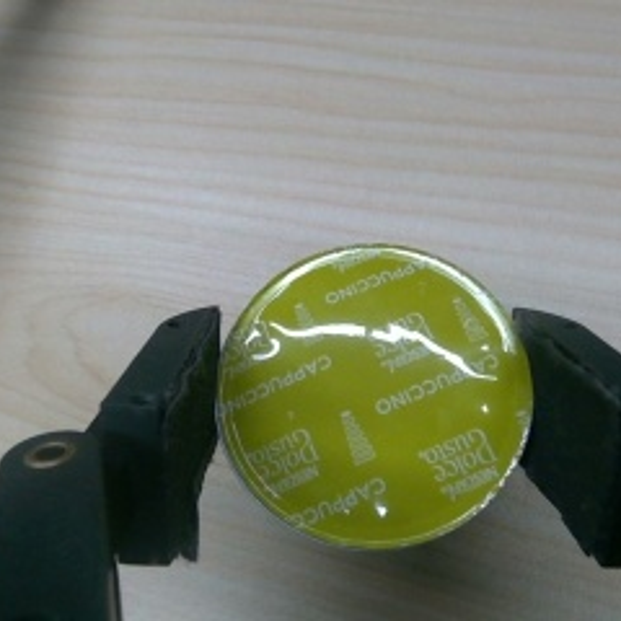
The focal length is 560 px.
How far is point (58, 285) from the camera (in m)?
0.17
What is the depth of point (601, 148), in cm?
16.5
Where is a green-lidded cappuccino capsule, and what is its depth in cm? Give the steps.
Pixel: (373, 399)
Edge pixels: (218, 397), (531, 397)
Span in the image = 531 - 218 = 313 px
True span ~ 4.9 cm
Distance from the camera = focal length * true span / span in the image = 560 * 4.9 / 313 = 8.8 cm
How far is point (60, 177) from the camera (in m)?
0.18
